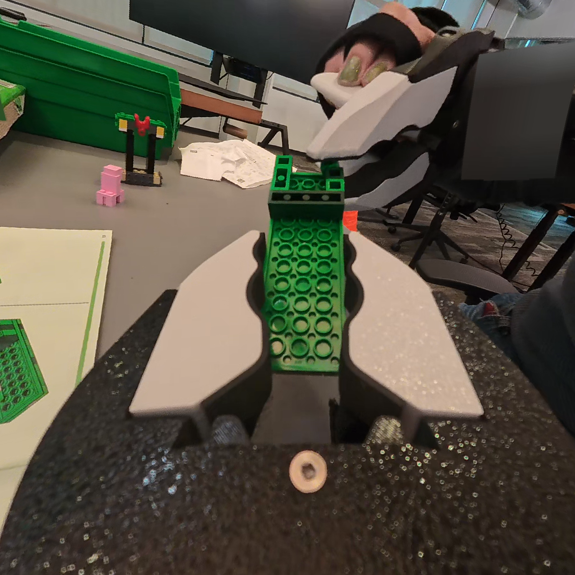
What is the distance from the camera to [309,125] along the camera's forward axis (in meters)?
4.214

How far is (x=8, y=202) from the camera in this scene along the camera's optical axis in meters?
0.293

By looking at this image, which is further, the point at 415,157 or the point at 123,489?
the point at 415,157

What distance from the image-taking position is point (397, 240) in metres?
2.544

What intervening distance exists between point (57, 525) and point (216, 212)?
0.377 meters

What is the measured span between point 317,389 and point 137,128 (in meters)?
0.362

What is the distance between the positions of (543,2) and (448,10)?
1.155m

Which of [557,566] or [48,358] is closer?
[557,566]

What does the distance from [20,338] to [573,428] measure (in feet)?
1.256

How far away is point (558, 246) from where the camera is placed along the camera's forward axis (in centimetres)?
342.6

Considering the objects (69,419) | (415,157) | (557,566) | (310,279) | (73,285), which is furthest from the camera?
(73,285)

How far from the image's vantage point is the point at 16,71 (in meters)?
0.393

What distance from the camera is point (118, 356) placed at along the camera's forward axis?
0.077m

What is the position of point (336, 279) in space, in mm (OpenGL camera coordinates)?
(20, 4, -120)

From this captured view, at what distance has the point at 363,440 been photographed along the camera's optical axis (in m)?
0.187

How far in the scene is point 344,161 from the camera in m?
0.182

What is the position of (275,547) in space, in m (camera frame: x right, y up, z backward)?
(-0.001, -0.035, -0.046)

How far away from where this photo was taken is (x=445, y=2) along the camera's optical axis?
385.4cm

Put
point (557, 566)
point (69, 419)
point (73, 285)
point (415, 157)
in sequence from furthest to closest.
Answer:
point (73, 285), point (415, 157), point (69, 419), point (557, 566)

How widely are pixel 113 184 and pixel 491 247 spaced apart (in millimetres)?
3663

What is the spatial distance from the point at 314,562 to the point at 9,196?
0.391 metres

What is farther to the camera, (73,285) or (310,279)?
(73,285)

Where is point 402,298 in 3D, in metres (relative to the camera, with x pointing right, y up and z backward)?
(0.034, -0.003, -0.090)
